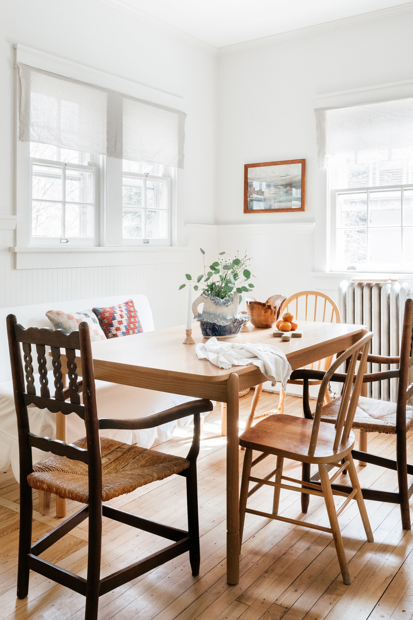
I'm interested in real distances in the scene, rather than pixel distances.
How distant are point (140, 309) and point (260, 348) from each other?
1816 millimetres

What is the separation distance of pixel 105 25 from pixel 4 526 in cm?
326

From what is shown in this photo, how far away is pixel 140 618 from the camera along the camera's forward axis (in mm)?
1915

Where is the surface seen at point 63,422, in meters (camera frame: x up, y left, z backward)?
(-0.50, 0.63, -2.59)

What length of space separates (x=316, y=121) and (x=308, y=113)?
13 centimetres

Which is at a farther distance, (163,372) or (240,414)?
(240,414)

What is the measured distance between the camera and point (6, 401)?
2830 mm

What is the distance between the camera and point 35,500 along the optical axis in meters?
2.85

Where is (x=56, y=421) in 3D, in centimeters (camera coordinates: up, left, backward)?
(-50, 67, -261)

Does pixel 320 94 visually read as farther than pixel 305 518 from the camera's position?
Yes

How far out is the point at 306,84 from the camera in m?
4.54

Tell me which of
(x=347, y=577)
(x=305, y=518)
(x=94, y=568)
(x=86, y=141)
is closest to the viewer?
(x=94, y=568)

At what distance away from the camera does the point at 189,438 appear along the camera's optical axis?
3.69 meters

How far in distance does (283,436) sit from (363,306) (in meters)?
2.05

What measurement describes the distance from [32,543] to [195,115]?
364 cm

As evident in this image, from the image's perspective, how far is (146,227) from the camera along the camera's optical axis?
445cm

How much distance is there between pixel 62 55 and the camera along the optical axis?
143 inches

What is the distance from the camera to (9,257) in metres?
3.42

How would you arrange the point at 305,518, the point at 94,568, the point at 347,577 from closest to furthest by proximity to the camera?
the point at 94,568 → the point at 347,577 → the point at 305,518

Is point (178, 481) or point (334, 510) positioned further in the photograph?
point (178, 481)

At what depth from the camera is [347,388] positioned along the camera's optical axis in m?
2.07

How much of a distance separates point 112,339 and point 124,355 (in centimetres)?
42

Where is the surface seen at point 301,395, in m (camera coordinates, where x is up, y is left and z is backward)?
(-0.72, -0.82, -4.88)
